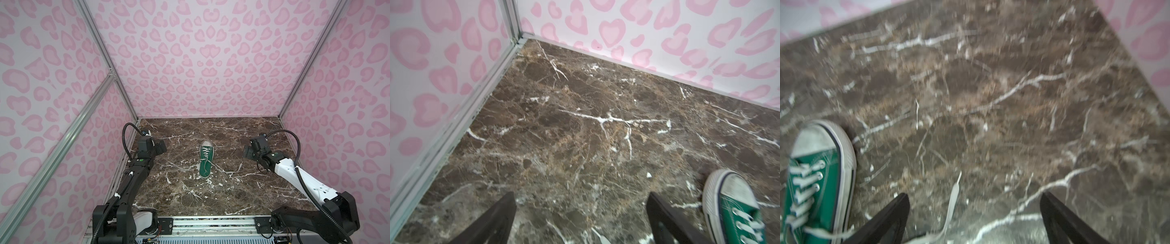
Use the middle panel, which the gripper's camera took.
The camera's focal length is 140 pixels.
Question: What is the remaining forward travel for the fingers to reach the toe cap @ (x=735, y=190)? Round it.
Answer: Estimated 0.10 m.

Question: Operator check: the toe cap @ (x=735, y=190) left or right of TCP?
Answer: Looks like right.

